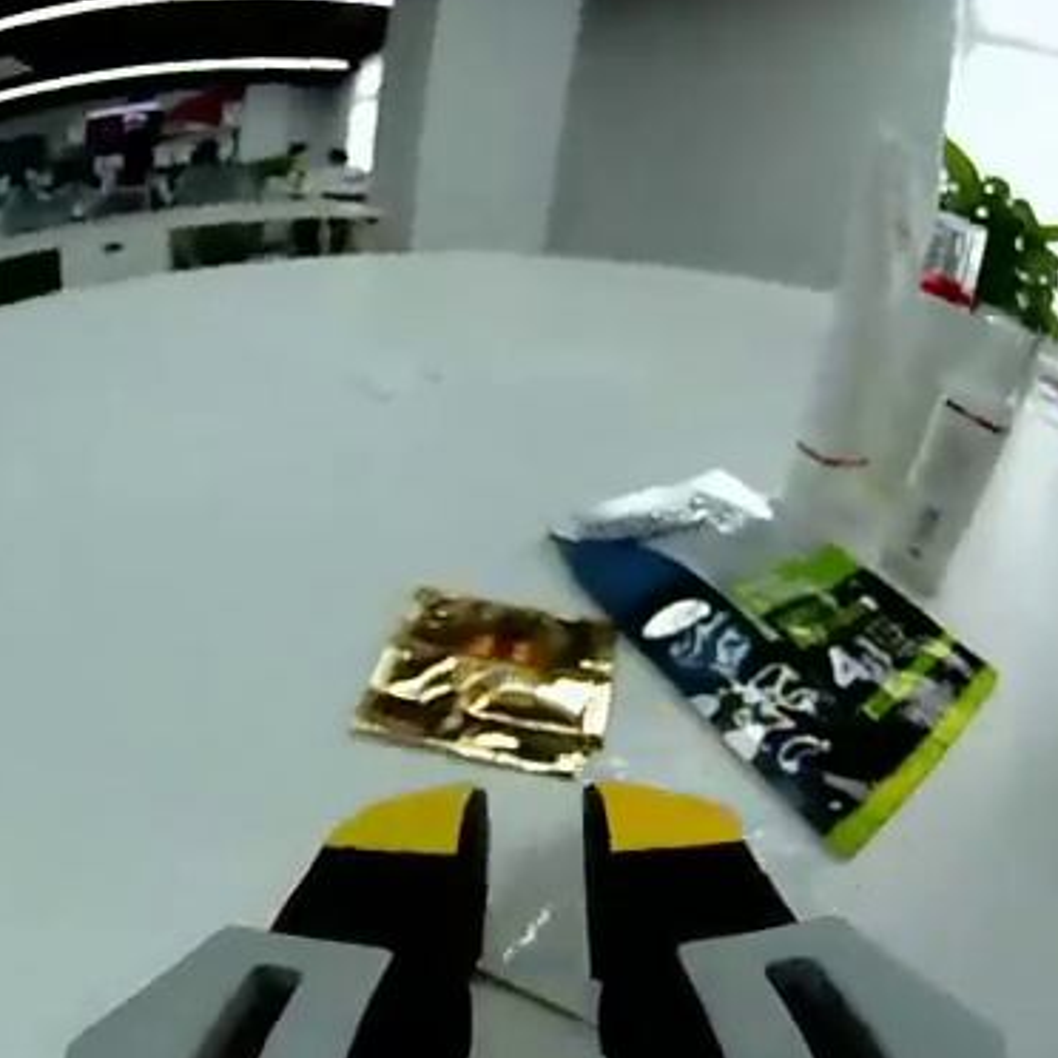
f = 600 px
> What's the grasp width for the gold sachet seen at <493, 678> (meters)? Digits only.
0.07
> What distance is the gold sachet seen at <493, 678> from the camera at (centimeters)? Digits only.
16
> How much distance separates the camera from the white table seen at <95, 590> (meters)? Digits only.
0.17
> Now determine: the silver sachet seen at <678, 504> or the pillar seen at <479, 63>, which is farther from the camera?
pillar
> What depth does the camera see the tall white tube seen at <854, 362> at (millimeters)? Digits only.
224
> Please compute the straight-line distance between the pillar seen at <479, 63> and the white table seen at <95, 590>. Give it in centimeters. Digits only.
279
